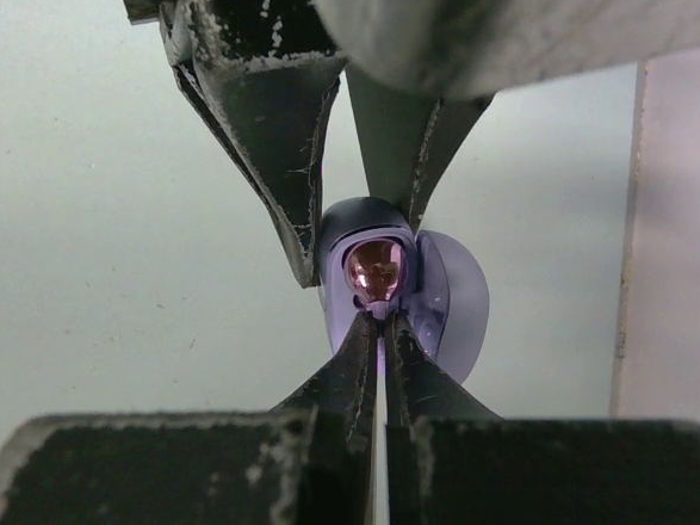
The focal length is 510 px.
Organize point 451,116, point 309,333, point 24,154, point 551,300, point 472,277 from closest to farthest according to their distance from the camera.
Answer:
1. point 451,116
2. point 472,277
3. point 24,154
4. point 309,333
5. point 551,300

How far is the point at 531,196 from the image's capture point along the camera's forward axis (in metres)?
0.512

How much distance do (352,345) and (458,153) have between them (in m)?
0.398

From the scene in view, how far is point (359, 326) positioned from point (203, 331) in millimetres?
305

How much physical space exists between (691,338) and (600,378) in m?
0.106

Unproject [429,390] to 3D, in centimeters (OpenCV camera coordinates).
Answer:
(1.4, 2.2, 8.7)

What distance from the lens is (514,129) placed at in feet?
1.633

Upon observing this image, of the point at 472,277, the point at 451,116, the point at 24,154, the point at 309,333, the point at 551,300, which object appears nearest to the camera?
the point at 451,116

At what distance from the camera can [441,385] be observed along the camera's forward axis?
0.089 meters

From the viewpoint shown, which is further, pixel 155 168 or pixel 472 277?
pixel 155 168

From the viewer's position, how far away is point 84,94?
1.198ft

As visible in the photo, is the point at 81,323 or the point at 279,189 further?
the point at 81,323

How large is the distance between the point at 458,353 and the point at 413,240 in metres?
0.036

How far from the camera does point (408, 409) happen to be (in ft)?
0.259

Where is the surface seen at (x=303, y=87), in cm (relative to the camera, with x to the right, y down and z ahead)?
(-0.8, -3.2, 9.6)

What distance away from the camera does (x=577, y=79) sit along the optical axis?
1.716 ft

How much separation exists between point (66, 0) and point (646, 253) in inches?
23.44

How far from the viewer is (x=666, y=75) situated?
0.547 m

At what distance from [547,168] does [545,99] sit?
0.070 meters

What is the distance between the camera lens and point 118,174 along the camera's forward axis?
37.7 centimetres

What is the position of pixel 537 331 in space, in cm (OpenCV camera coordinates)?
(19.8, 7.3, 52.9)

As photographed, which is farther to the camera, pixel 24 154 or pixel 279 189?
pixel 24 154

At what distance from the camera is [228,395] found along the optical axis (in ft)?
1.369
